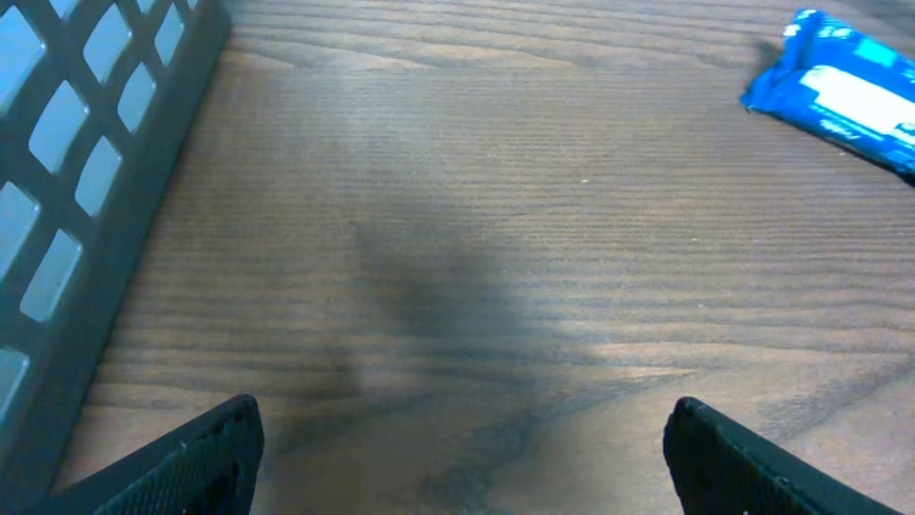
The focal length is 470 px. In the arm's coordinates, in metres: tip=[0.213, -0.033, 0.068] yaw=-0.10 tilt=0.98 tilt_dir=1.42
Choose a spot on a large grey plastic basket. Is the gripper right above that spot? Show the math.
Large grey plastic basket: pixel (106, 59)
Going straight down, the gripper lands at: (439, 464)
Error right in the image ≈ -0.112 m
Error up in the image ≈ 0.108 m
Image right, in the arm's axes = (cos(yaw), sin(yaw)) = (cos(-0.10), sin(-0.10)) = (0.995, -0.100)
Image up, in the arm's axes = (-sin(yaw), cos(yaw)) = (0.100, 0.995)
Move = error right × image right + error up × image up = -0.112 × (0.995, -0.100) + 0.108 × (0.100, 0.995) = (-0.101, 0.119) m
Target = tip + move = (0.213, -0.033) + (-0.101, 0.119) = (0.112, 0.086) m
Distance to move = √((-0.101)² + 0.119²) = 0.156 m
Lined up (within 0.02 m)? 0.156 ≥ 0.02, so no
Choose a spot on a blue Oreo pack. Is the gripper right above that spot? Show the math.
Blue Oreo pack: pixel (837, 87)
Going straight down, the gripper lands at: (439, 464)
Error right in the image ≈ 0.203 m
Error up in the image ≈ 0.182 m
Image right, in the arm's axes = (cos(yaw), sin(yaw)) = (cos(-0.10), sin(-0.10)) = (0.995, -0.100)
Image up, in the arm's axes = (-sin(yaw), cos(yaw)) = (0.100, 0.995)
Move = error right × image right + error up × image up = 0.203 × (0.995, -0.100) + 0.182 × (0.100, 0.995) = (0.220, 0.161) m
Target = tip + move = (0.213, -0.033) + (0.220, 0.161) = (0.433, 0.128) m
Distance to move = √(0.220² + 0.161²) = 0.273 m
Lined up (within 0.02 m)? 0.273 ≥ 0.02, so no
